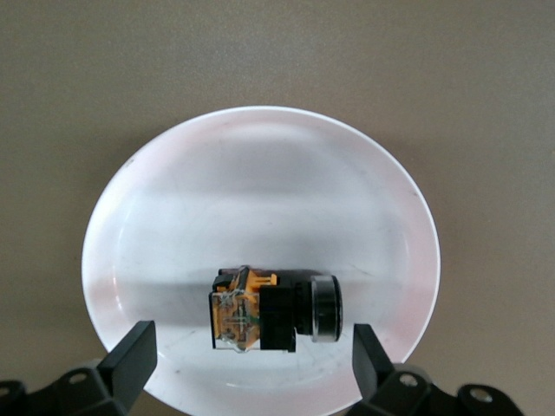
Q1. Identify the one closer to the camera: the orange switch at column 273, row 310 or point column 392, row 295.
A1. the orange switch at column 273, row 310

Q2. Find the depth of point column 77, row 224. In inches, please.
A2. 7.0 inches

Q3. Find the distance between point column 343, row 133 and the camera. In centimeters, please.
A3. 15.7 centimeters

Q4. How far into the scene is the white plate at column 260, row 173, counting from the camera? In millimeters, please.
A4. 173 millimeters

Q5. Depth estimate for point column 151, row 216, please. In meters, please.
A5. 0.176 meters

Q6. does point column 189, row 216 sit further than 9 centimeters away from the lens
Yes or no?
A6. yes

